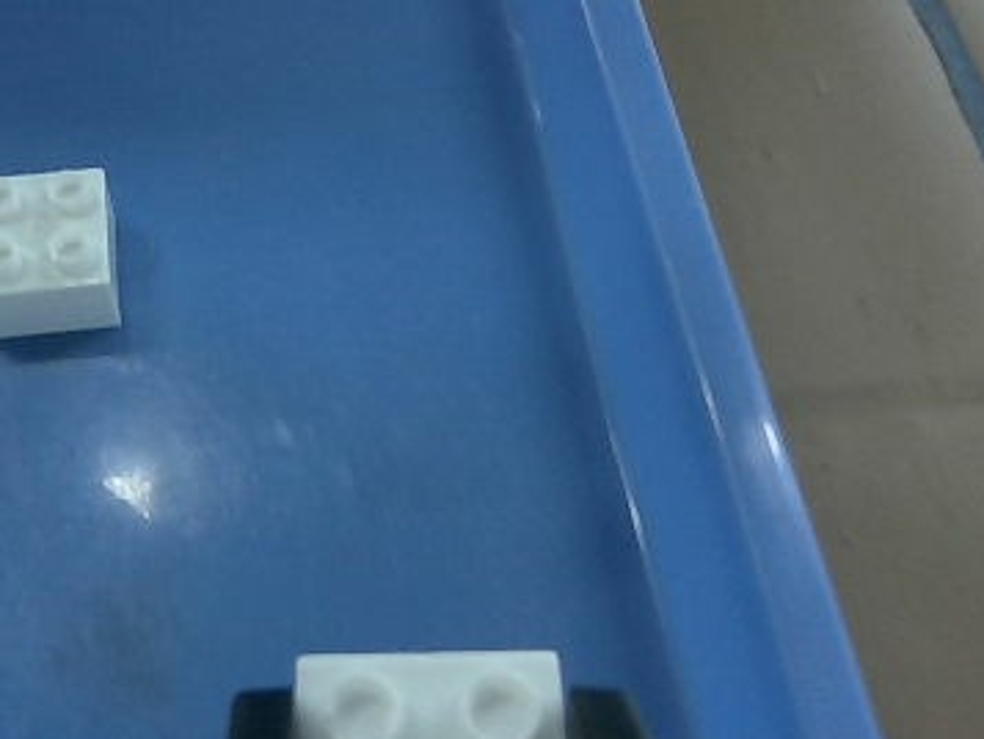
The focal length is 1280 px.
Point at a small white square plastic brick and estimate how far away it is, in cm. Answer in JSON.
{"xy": [39, 233], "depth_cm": 28.9}
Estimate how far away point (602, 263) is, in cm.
29.9
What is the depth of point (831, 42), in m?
0.355
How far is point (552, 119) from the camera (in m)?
0.327
